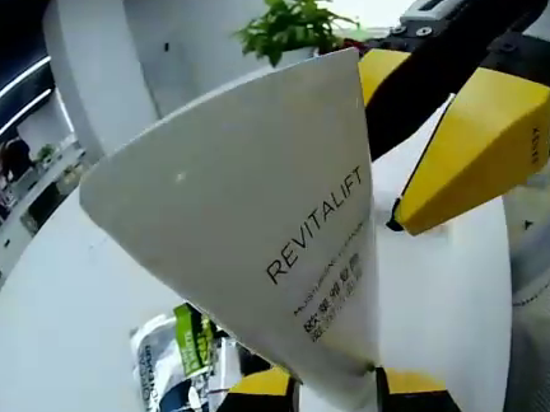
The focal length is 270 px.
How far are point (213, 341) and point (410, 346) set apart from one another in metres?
0.161

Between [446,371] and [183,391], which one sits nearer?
[446,371]

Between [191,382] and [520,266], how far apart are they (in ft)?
1.040

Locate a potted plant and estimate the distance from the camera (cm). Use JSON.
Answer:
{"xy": [297, 23], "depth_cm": 76.4}

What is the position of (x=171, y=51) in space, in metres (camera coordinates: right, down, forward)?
(-1.188, -1.692, 2.426)

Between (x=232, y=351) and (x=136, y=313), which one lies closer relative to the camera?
(x=232, y=351)

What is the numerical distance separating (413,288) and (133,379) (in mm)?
276

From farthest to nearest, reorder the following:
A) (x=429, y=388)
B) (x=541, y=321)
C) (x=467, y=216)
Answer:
(x=467, y=216) > (x=541, y=321) > (x=429, y=388)

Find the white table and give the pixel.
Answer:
(61, 322)

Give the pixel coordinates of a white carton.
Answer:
(265, 207)

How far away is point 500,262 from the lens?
0.589 feet

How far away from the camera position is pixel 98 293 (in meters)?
0.310

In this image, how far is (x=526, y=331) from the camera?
0.418 feet

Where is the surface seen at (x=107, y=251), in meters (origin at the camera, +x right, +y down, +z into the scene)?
(-0.281, 0.058, 0.381)

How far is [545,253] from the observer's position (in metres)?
0.147

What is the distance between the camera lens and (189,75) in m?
2.594

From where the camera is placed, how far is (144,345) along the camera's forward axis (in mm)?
222

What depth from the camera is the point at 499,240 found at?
0.198 meters

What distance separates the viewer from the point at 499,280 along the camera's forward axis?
0.549ft

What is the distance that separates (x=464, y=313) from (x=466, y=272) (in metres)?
0.043
